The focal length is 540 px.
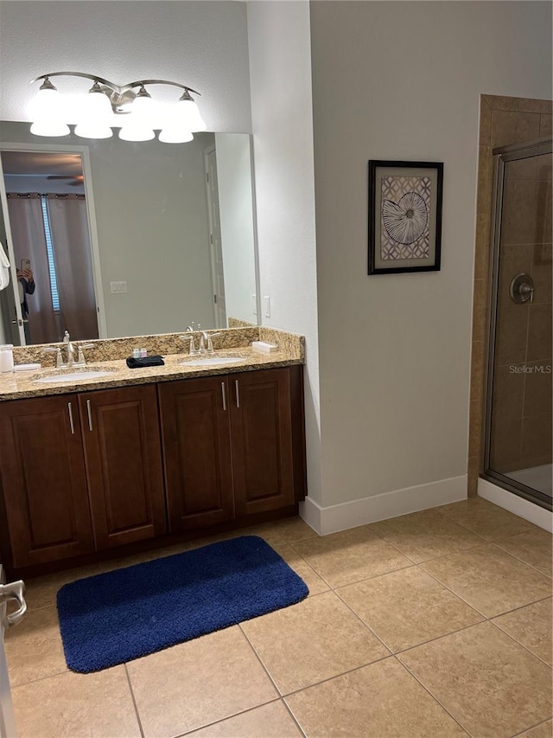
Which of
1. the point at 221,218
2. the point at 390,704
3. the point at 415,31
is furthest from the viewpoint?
the point at 221,218

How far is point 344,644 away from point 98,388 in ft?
4.64

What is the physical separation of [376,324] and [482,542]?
1.17 m

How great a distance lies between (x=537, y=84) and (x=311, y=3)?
1.34 m

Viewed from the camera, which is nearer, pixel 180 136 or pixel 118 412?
pixel 118 412

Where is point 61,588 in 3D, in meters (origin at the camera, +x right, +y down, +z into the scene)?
(-0.93, 0.95, 2.35)

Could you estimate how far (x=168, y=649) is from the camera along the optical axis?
1.97 meters

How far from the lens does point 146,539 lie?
257cm

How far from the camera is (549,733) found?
157 centimetres

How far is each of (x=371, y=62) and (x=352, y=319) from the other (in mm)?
1161

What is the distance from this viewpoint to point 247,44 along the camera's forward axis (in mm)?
2941

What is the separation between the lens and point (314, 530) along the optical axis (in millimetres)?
2795

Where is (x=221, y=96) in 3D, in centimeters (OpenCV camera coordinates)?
(-30, -148, 294)

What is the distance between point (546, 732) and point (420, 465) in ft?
4.79

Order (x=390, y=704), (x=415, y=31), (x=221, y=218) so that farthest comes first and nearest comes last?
1. (x=221, y=218)
2. (x=415, y=31)
3. (x=390, y=704)

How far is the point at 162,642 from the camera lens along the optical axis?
6.53ft

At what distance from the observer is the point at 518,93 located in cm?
280

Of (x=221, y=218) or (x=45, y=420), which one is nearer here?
(x=45, y=420)

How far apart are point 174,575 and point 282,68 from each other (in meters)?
2.42

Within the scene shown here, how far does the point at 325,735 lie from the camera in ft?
5.22

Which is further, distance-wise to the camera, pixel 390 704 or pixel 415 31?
pixel 415 31

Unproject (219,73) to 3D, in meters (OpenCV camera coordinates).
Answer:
(-0.31, -1.58, 2.92)

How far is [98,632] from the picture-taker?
2062mm
